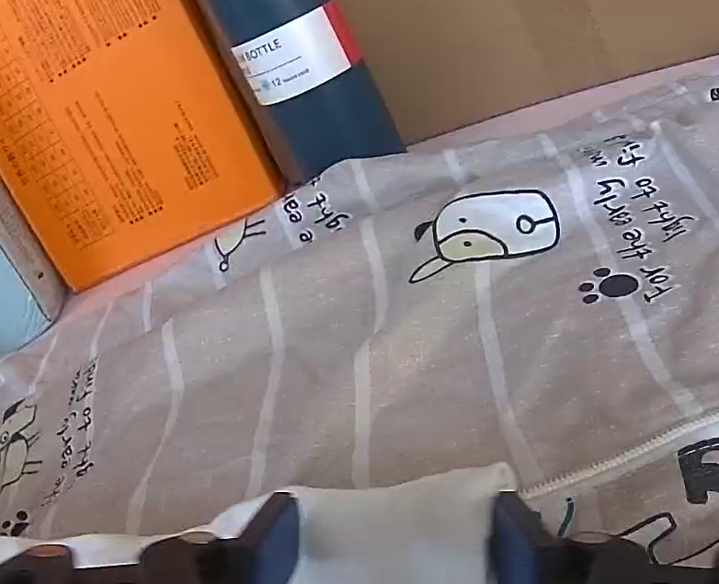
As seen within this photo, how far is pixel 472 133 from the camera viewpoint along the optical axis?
1.431ft

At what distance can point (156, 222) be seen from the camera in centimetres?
48.8

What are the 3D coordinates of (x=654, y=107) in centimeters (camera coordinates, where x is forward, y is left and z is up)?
(31.6, -14.7, 9.6)

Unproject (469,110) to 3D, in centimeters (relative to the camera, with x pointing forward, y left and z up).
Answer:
(44.3, -7.2, 12.1)

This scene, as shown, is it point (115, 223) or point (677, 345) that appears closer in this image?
point (677, 345)

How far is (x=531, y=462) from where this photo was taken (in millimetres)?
171

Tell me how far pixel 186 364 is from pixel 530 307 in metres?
0.143

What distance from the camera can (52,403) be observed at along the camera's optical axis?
298 millimetres

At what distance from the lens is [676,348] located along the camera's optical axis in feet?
0.591

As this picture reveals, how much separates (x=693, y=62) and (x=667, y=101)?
117 mm

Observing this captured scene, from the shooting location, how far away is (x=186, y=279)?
14.81 inches

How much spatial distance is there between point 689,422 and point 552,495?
0.040 m

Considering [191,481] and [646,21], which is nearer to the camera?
[191,481]

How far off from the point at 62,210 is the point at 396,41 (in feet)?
0.899

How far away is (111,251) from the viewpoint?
0.502 metres

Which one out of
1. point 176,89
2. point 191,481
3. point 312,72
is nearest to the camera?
point 191,481

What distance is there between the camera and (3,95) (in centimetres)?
44.4

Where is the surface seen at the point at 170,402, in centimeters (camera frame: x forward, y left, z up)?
(27.3, 7.8, -4.4)

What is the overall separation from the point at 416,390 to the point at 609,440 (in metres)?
0.070

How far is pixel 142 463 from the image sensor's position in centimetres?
24.8

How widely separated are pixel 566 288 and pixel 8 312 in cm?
40.7

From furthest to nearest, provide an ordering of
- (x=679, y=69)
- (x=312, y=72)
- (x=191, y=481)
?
(x=679, y=69) → (x=312, y=72) → (x=191, y=481)

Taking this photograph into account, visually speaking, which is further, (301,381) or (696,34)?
(696,34)
